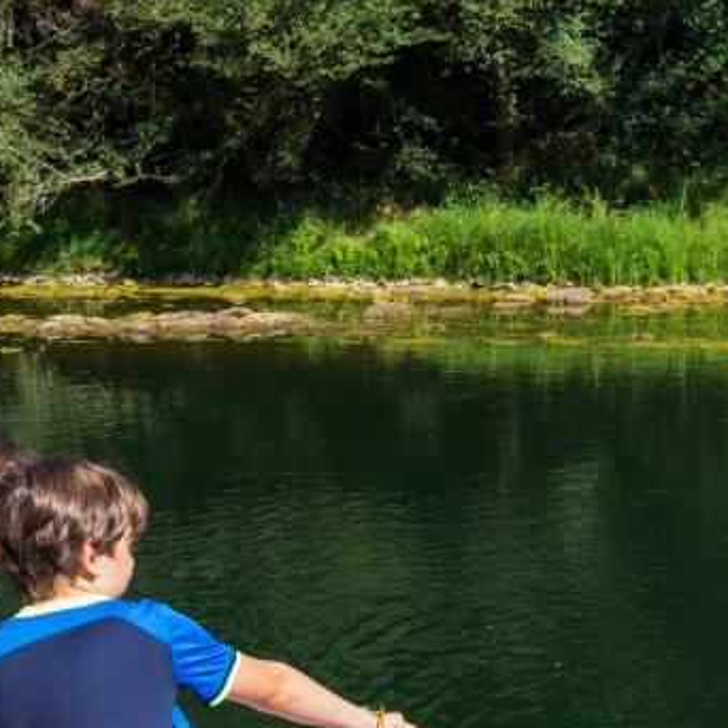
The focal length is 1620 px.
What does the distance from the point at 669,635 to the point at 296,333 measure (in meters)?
11.0

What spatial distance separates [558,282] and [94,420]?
32.5ft

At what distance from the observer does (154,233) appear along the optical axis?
24.3 metres

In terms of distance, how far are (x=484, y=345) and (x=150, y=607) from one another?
1298 cm

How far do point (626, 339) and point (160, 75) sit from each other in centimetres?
1056

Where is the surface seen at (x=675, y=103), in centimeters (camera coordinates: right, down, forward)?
(459, -383, 2392)

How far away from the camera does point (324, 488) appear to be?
9974 mm

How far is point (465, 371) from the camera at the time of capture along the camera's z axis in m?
14.4

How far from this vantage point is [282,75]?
2193 centimetres

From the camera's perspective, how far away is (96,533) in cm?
317

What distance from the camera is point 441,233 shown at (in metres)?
22.2

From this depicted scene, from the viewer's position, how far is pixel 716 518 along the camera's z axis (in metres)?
8.90

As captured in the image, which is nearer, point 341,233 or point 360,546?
point 360,546

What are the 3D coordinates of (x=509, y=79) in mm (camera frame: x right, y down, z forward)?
(2153, -4172, 24131)

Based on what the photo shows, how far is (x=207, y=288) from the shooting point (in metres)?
22.4

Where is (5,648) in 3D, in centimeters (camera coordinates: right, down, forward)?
(-70, 55, 319)

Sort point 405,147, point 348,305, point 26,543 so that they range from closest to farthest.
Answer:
point 26,543
point 348,305
point 405,147

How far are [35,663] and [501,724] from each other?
10.4 ft

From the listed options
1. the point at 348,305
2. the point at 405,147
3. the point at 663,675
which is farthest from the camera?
the point at 405,147

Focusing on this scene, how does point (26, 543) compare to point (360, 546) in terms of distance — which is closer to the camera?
point (26, 543)

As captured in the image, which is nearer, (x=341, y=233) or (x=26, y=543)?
(x=26, y=543)

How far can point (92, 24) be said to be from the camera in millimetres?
23926

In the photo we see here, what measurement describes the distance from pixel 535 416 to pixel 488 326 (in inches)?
219
